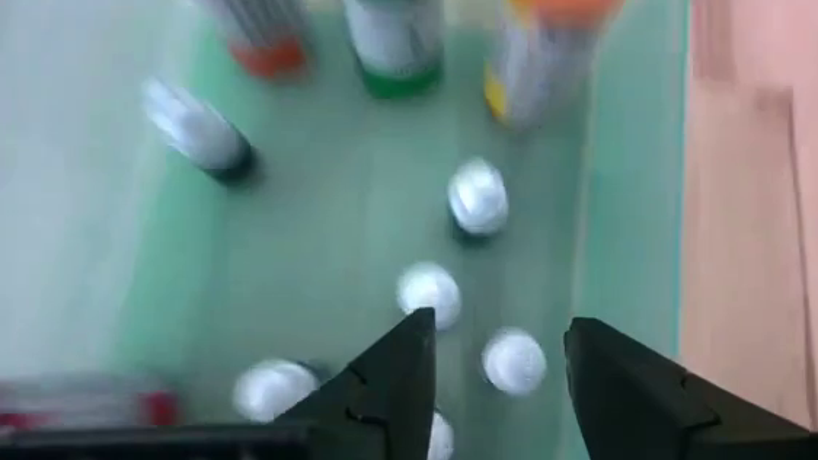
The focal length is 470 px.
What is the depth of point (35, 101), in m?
0.18
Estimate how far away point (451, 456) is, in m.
0.16
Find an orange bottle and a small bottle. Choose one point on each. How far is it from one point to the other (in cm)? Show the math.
Orange bottle: pixel (558, 12), depth ≈ 12.5 cm
Small bottle: pixel (200, 133), depth ≈ 14.8 cm
Difference across the image ≈ 11.2 cm
Depth difference = 14.8 − 12.5 = 2.3 cm
Distance = √(difference across the image² + depth difference²) = √(11.2² + 2.3²) = 11.4 cm
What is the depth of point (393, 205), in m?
0.18
